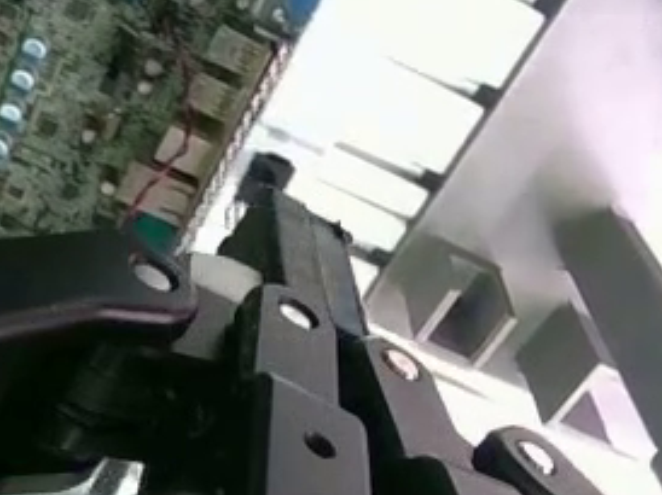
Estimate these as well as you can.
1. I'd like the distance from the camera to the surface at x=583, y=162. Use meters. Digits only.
0.385
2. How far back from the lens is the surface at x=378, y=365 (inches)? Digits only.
5.0
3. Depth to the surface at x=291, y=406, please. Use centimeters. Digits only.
9.8
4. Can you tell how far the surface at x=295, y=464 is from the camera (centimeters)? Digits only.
9.0
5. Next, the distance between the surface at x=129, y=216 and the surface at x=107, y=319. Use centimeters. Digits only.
27.0
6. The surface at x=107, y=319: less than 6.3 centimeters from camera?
no
